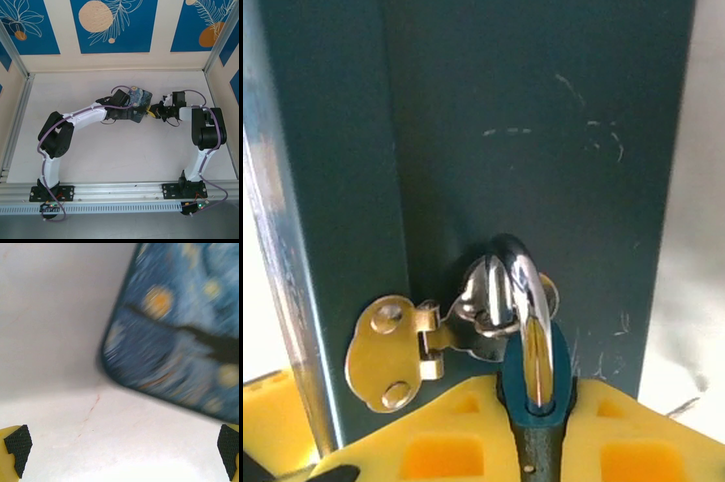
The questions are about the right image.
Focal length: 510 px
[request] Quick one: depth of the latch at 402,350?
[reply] It's 0.091 m away.
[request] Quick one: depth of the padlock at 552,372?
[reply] It's 0.079 m away.
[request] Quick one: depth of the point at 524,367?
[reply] It's 0.082 m away.
